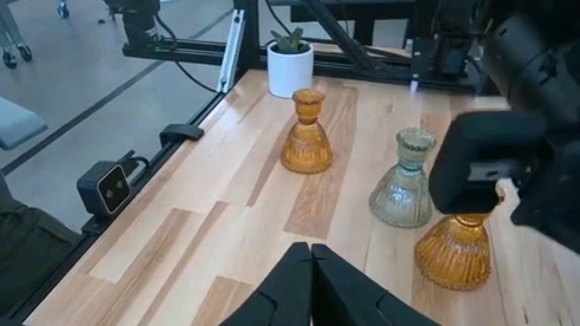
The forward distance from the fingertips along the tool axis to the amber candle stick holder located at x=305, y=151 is 36.3 cm.
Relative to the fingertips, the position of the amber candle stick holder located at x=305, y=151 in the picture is higher.
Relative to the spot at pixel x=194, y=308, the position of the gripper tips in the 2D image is higher.
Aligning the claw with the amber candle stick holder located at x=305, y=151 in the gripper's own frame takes 2.8 cm right and 6.2 cm down.
